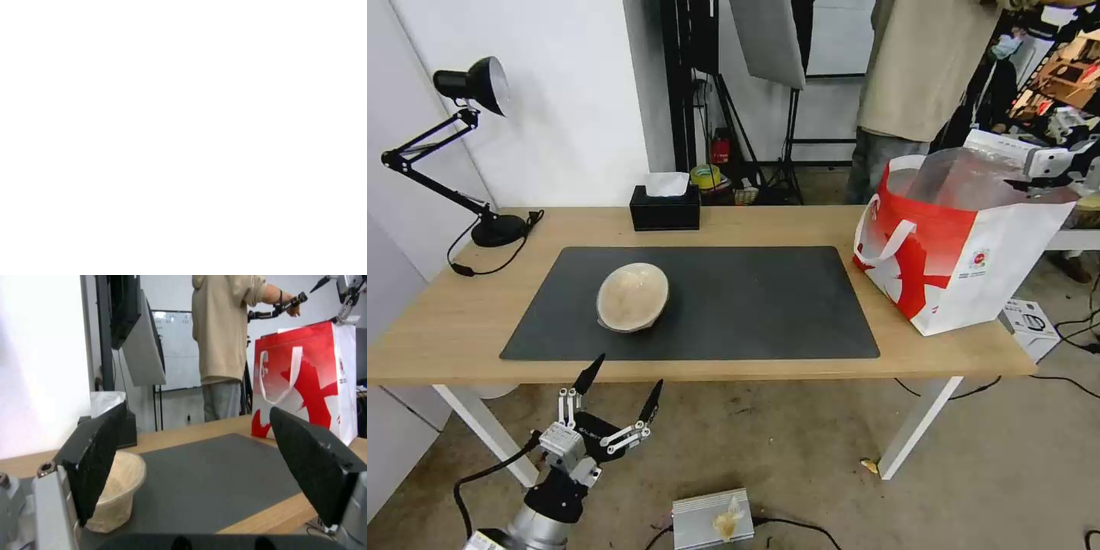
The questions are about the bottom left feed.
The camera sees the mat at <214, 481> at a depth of 18 in.
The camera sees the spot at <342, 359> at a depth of 22 in.
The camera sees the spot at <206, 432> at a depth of 33 in.
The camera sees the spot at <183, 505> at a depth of 15 in.
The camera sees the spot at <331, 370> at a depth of 20 in.
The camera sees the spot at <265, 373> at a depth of 24 in.
